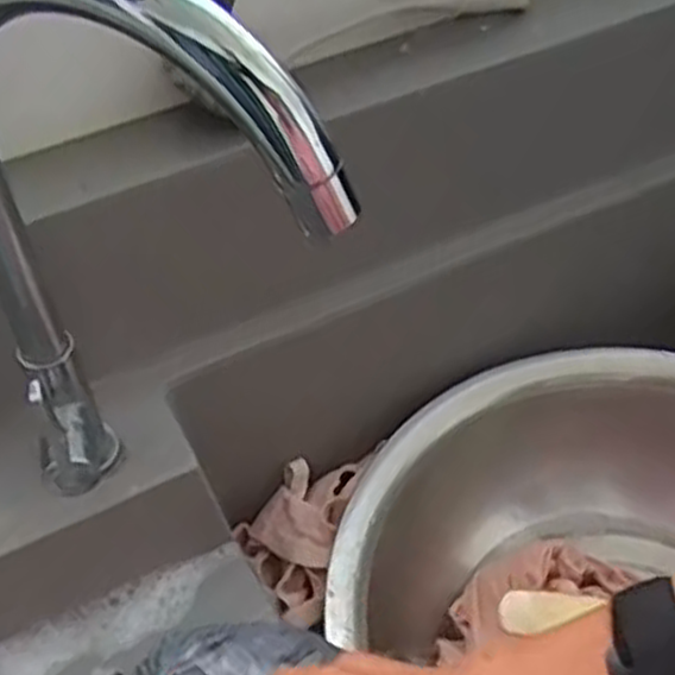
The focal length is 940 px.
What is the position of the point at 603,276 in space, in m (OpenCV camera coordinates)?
(0.203, -0.047, 0.719)

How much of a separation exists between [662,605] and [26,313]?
306 millimetres

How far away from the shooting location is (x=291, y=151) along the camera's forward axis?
30.1 centimetres

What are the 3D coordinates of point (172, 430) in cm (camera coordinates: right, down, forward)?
(-9.8, 5.6, 55.6)

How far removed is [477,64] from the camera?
616 mm

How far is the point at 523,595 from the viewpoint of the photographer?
638 mm

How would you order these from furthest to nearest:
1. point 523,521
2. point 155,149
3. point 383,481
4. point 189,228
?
point 523,521 → point 383,481 → point 189,228 → point 155,149

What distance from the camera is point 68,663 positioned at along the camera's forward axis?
0.528m

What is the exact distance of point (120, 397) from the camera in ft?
1.845

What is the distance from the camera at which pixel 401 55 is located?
1.954ft

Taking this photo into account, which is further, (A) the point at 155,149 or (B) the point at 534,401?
(B) the point at 534,401

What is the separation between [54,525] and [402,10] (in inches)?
14.35

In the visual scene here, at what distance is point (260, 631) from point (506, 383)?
27.9 cm

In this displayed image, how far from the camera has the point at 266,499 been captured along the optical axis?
0.676 meters

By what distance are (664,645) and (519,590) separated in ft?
1.062

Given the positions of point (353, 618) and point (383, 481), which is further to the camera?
point (383, 481)

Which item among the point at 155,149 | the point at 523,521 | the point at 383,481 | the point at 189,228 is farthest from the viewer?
the point at 523,521

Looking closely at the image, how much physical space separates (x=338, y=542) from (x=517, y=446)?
0.589 feet

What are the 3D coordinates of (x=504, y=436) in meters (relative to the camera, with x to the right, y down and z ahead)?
(0.125, 0.075, 0.705)

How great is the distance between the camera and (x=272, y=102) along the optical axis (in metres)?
0.294

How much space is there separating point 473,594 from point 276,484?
15.9cm

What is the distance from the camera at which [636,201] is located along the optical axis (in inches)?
26.16

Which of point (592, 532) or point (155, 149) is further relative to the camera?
point (592, 532)
